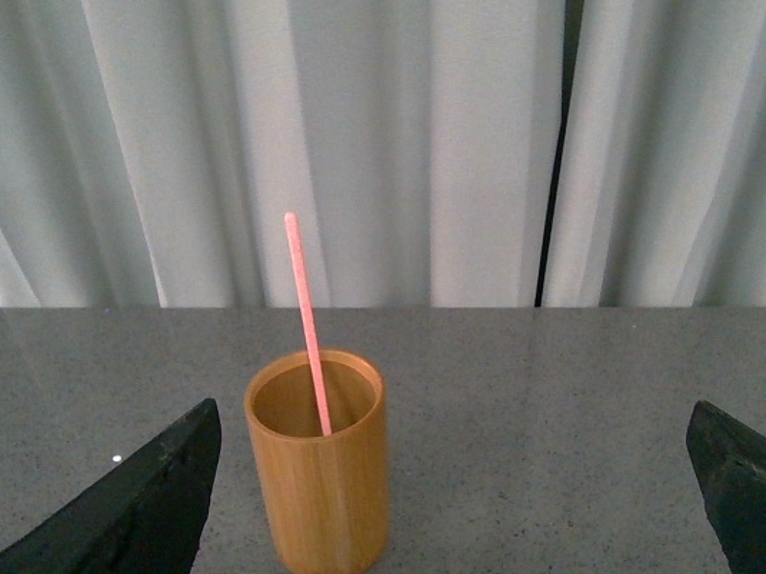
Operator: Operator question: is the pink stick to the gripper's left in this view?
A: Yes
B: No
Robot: A
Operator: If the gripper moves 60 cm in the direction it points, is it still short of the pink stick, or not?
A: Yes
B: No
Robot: B
